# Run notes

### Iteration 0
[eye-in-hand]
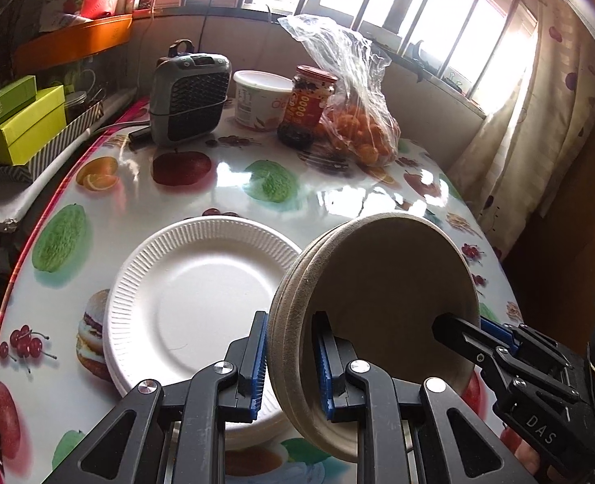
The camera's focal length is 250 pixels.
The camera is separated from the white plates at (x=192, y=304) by 17.7 cm.
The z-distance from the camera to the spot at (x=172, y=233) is 19.6 cm.
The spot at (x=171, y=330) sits 16.0 cm from the camera.

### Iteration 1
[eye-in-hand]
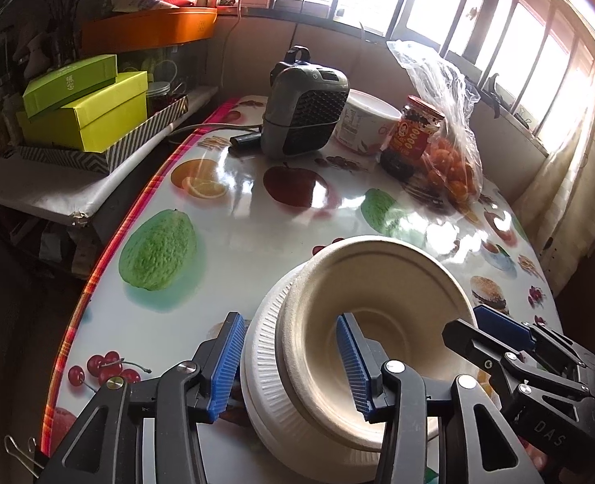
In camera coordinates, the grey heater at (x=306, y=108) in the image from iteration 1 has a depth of 26.6 cm.
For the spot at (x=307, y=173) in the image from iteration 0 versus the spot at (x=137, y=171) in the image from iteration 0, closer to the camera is the spot at (x=137, y=171) in the image from iteration 0.
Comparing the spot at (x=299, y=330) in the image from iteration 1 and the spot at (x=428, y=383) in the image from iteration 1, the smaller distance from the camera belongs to the spot at (x=428, y=383) in the image from iteration 1.
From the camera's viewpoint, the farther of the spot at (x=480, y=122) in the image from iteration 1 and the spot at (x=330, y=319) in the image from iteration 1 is the spot at (x=480, y=122) in the image from iteration 1.
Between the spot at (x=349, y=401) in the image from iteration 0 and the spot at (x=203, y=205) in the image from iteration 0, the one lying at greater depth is the spot at (x=203, y=205) in the image from iteration 0.
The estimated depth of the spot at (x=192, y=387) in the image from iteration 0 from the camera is 6.4 cm.
